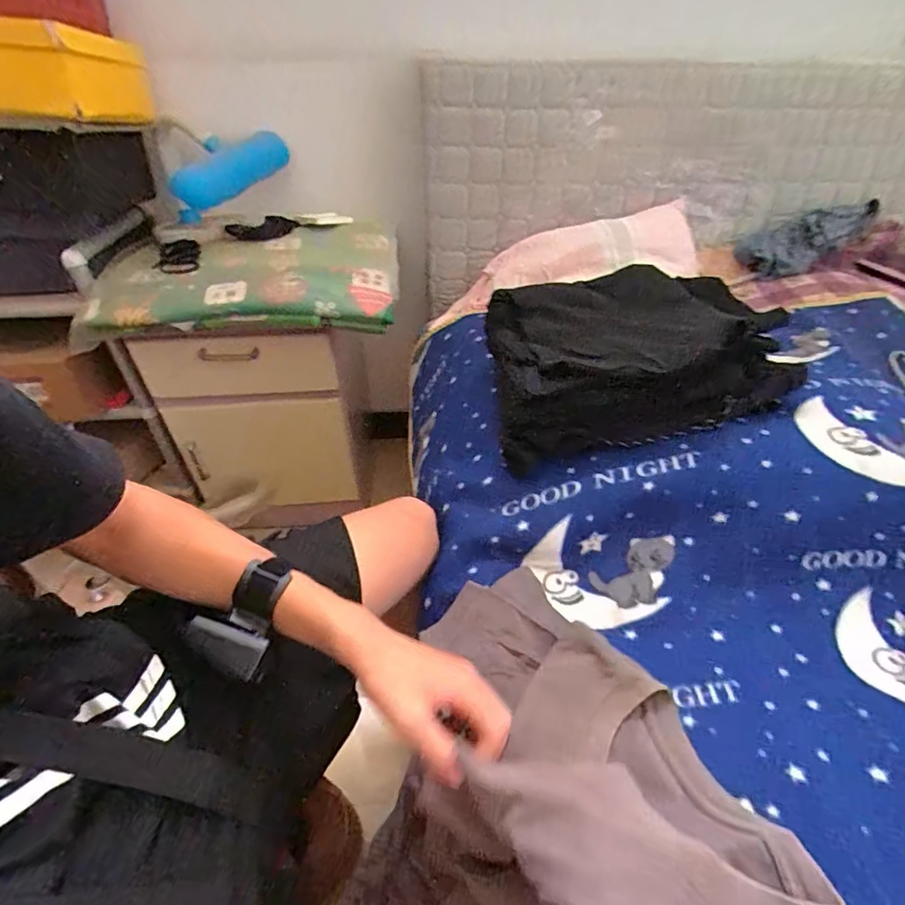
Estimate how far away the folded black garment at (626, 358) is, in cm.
68.6
